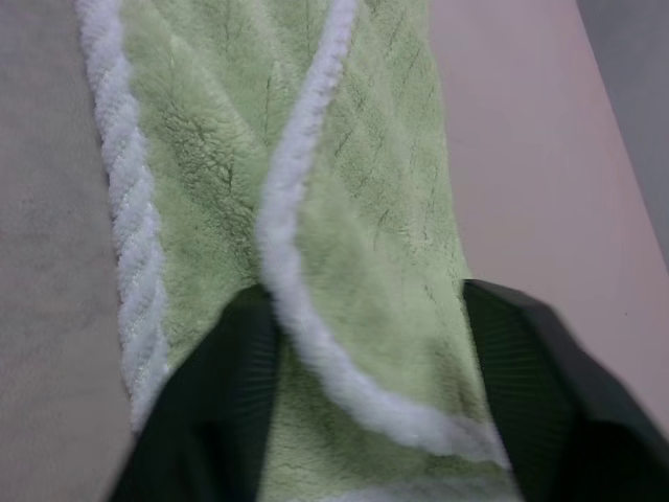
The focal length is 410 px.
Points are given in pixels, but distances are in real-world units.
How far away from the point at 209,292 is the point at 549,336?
6.7 cm

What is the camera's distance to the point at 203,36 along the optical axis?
4.21 inches

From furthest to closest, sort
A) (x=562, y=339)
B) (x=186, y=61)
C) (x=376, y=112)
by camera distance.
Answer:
(x=376, y=112) > (x=186, y=61) > (x=562, y=339)

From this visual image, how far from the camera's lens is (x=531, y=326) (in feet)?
0.240

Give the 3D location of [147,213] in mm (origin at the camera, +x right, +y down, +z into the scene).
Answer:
(-39, -8, 89)

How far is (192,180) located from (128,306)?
0.101ft

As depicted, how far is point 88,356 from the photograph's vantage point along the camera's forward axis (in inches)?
3.17

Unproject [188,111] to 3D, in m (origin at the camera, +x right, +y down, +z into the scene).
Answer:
(-0.031, -0.032, 0.092)

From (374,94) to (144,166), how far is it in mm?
77

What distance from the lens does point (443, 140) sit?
16.4cm

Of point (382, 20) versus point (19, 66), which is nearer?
point (19, 66)

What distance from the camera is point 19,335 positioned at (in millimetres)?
75

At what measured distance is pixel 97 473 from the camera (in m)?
0.077

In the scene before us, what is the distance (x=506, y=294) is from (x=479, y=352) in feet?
0.045

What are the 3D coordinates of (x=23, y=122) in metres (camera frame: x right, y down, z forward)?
(-0.064, -0.027, 0.084)

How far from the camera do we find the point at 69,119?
0.294 feet

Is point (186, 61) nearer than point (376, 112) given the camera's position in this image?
Yes

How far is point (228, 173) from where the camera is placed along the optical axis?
9.3 centimetres

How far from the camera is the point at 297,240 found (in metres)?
0.092

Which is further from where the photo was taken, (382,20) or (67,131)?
(382,20)

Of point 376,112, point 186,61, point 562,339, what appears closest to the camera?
point 562,339

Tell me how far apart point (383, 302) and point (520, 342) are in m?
0.034
